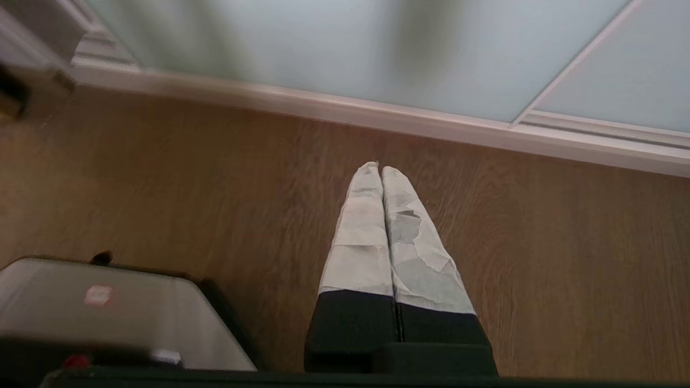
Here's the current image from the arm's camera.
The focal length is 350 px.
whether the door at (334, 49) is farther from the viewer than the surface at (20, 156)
No.

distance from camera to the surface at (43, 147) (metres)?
Close to 0.789 m.

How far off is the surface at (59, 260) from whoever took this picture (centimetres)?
Roughly 47.2 cm from the viewpoint.

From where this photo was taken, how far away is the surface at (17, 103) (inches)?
I'd estimate 31.3 in.

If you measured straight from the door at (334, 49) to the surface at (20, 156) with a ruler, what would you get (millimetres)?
753 mm

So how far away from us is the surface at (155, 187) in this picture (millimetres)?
Approximately 775 mm.

